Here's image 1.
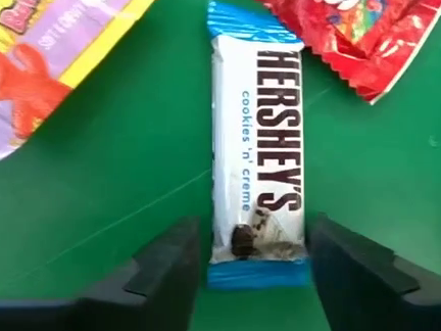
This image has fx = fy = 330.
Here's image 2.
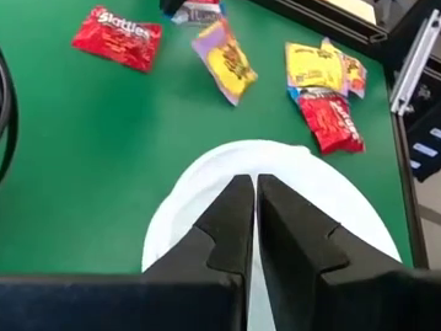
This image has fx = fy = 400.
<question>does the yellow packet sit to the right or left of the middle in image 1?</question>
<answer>left</answer>
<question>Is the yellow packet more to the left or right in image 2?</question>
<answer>right</answer>
